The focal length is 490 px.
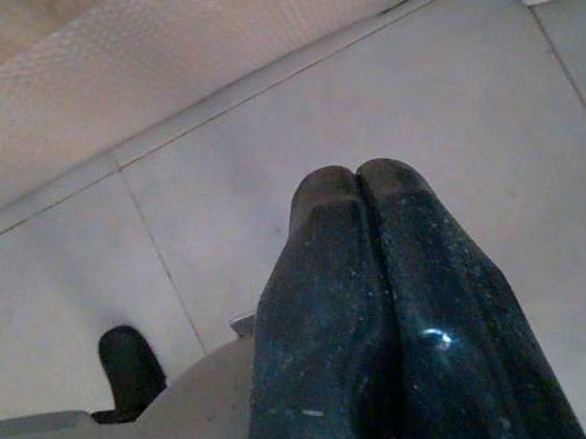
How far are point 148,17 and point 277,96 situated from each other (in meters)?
0.243

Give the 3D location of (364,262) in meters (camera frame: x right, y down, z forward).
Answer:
(0.009, 0.005, 0.063)

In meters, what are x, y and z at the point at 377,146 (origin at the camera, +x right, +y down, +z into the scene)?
(0.110, -0.095, 0.620)

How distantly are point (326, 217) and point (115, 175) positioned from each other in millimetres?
663

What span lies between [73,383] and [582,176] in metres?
0.731

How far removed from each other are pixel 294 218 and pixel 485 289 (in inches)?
1.19

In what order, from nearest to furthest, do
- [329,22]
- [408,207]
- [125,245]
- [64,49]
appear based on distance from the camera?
[408,207] < [64,49] < [329,22] < [125,245]

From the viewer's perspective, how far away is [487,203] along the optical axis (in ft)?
1.987

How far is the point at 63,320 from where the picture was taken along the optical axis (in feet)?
2.292

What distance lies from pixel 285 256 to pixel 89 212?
68.1cm

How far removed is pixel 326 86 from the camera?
2.056ft

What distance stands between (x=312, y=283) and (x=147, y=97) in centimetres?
56.0

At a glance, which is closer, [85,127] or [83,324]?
[85,127]

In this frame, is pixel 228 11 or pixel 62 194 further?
pixel 62 194

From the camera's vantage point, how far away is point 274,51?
595 millimetres

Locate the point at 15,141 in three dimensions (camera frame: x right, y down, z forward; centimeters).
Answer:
(-30.7, -8.7, 54.0)

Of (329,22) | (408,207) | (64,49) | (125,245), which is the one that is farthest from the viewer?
(125,245)

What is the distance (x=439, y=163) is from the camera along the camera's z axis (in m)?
0.611

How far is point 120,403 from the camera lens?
665 mm

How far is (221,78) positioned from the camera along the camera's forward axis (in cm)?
60.4

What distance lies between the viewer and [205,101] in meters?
0.655

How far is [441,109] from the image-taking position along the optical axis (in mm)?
607
